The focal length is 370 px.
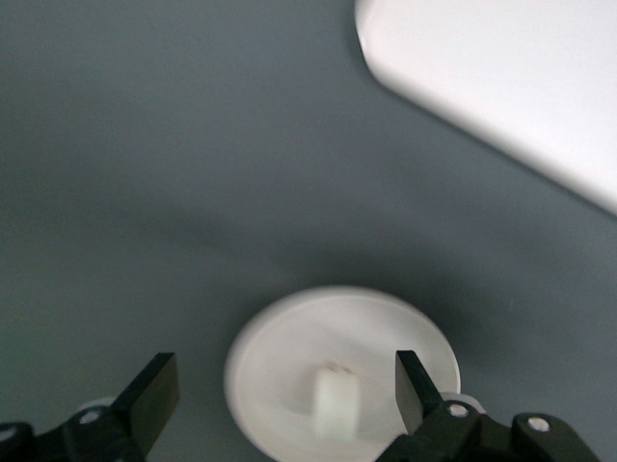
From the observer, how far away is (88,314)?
13.25 inches

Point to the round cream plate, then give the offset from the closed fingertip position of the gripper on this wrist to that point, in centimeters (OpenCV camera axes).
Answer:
[270, 384], offset (-2.7, 7.4, 17.5)

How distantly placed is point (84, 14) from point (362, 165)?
8.86 inches

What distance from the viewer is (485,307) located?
32.5cm

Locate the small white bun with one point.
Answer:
(336,404)

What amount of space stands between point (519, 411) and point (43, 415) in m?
0.47

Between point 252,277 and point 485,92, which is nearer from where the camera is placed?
point 485,92

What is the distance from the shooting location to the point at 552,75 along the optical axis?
0.860 feet

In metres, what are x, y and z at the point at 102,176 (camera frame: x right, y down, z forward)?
(-0.167, -0.047, 0.296)

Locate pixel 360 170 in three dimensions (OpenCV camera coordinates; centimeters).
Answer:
(3.8, -5.0, 29.1)

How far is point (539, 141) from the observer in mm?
277

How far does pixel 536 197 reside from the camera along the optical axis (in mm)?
294

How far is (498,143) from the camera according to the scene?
28.0 centimetres

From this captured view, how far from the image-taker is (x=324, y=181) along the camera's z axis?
0.965ft

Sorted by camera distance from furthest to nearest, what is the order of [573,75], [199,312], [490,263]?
[199,312]
[490,263]
[573,75]

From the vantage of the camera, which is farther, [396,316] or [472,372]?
[472,372]

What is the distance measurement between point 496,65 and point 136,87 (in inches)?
10.28

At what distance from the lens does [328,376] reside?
34.0cm

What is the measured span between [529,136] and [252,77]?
210mm
